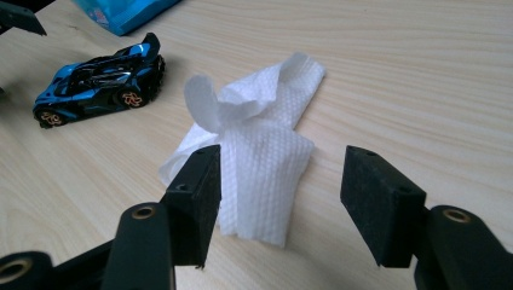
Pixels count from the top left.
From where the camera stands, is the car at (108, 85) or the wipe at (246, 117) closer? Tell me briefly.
Looks like the wipe.
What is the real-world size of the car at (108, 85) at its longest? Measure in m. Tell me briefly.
Probably 0.131 m.
